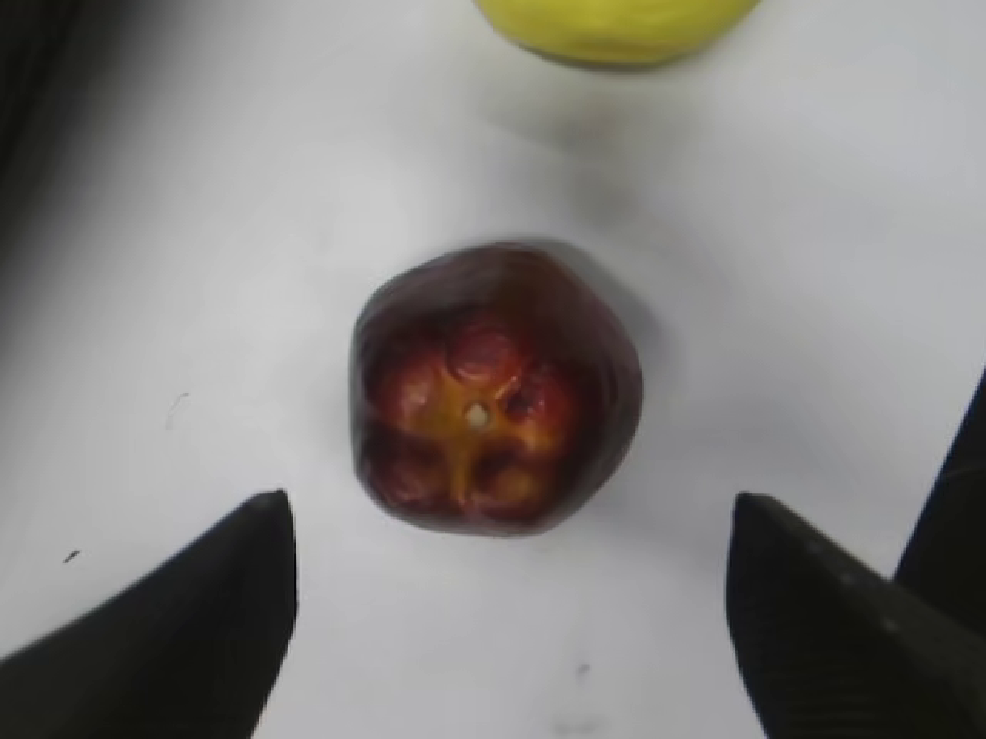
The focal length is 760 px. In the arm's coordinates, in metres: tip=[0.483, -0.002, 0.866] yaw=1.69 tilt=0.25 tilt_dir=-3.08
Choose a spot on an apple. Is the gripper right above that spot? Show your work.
Apple: at (492, 385)
Spot straight below the gripper: (504, 502)
Offset right in the image ≈ -0.002 m
Offset up in the image ≈ 0.021 m
Image right, in the arm's axes = (cos(yaw), sin(yaw)) = (cos(1.69), sin(1.69)) = (-0.119, 0.993)
Image up, in the arm's axes = (-sin(yaw), cos(yaw)) = (-0.993, -0.119)
Move = offset right × image right + offset up × image up = -0.002 × (-0.119, 0.993) + 0.021 × (-0.993, -0.119) = (-0.021, -0.004) m
Target = tip + move = (0.483, -0.002) + (-0.021, -0.004) = (0.462, -0.006) m
Length of the move = √((-0.021)² + (-0.004)²) = 0.021 m
Lined up (within 0.02 m)? 0.021 ≥ 0.02, so no
